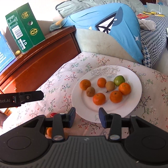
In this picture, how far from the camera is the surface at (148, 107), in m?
About 0.191m
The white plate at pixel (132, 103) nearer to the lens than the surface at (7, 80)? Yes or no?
Yes
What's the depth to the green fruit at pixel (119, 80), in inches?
About 9.6in
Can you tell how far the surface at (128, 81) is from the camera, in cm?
About 25.6cm
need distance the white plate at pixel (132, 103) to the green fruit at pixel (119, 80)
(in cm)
About 7.3cm
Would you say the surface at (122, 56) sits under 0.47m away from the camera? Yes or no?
Yes
